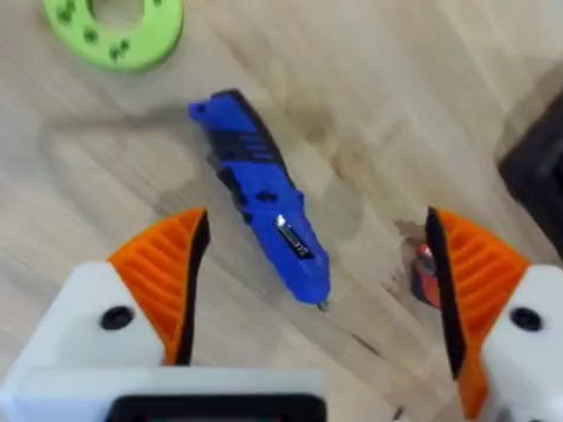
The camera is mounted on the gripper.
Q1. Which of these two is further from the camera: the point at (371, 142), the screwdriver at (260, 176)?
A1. point at (371, 142)

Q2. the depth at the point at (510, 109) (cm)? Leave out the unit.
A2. 44.5

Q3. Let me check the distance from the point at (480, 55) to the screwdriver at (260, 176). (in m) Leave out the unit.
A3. 0.263

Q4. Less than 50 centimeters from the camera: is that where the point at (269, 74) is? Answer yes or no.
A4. yes

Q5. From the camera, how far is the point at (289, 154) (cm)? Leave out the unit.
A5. 38.9

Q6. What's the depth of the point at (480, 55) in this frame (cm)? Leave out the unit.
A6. 41.8

